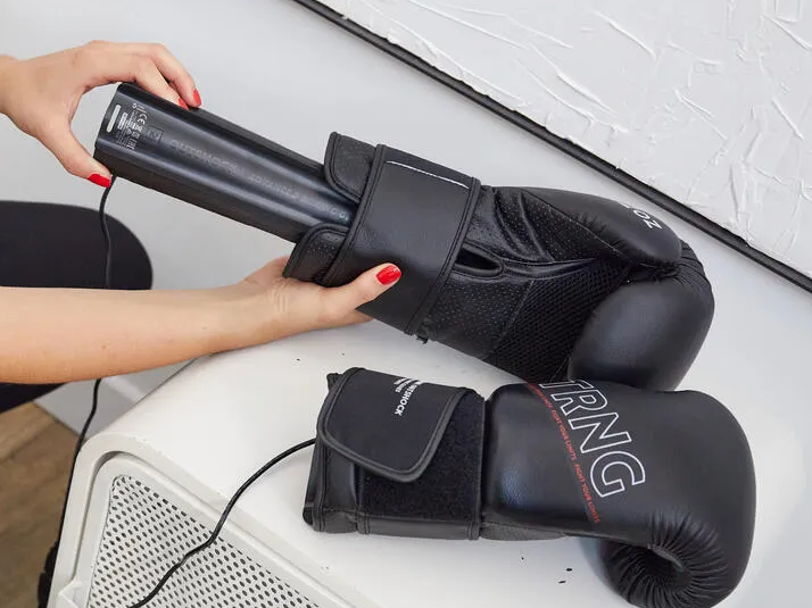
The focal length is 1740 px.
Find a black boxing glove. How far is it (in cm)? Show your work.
Location: (546, 474)
Endpoints: (317, 440), (753, 507)
Apparent size = sqrt((753 - 317)^2 + (507 - 440)^2) = 441 px
Physical size: about 29.1 cm
Depth = focal length * physical size / apparent size = 1740 * 29.1 / 441 = 114.8 cm
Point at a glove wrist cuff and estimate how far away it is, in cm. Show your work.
Location: (390, 226)
Endpoints: (378, 318), (400, 151)
Apparent size = sqrt((400 - 378)^2 + (318 - 151)^2) = 168 px
Physical size: about 12.0 cm
Depth = focal length * physical size / apparent size = 1740 * 12.0 / 168 = 124.3 cm
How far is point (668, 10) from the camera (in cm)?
125.0
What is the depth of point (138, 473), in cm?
121.7
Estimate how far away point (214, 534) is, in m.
1.178
